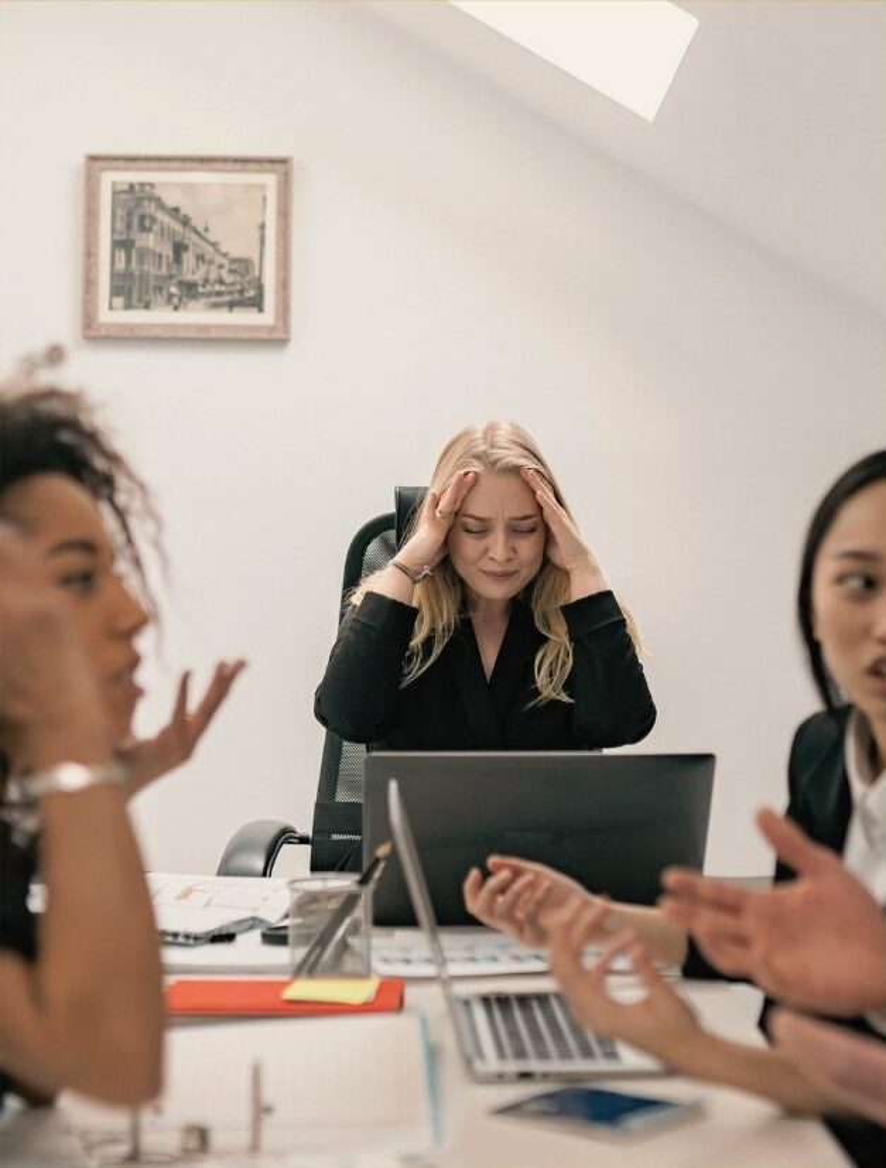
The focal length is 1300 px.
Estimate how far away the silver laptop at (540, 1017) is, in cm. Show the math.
Endpoints: (389, 780), (660, 1073)
Actual span ≈ 34.0 cm
Apparent span = sqrt((660 - 389)^2 + (1073 - 780)^2) = 399 px
Distance = focal length * actual span / apparent span = 1300 * 34.0 / 399 = 110.8 cm
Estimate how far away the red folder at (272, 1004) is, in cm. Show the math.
Endpoints: (166, 998), (403, 998)
Actual span ≈ 22.5 cm
Apparent span = 403 - 166 = 237 px
Distance = focal length * actual span / apparent span = 1300 * 22.5 / 237 = 123.4 cm
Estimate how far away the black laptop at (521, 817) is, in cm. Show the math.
Endpoints: (362, 841), (706, 839)
Actual span ≈ 37.8 cm
Apparent span = sqrt((706 - 362)^2 + (841 - 839)^2) = 344 px
Distance = focal length * actual span / apparent span = 1300 * 37.8 / 344 = 142.8 cm
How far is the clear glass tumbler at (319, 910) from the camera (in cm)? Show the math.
Endpoints: (331, 874), (331, 976)
Actual span ≈ 10.4 cm
Apparent span = 976 - 874 = 102 px
Distance = focal length * actual span / apparent span = 1300 * 10.4 / 102 = 132.5 cm
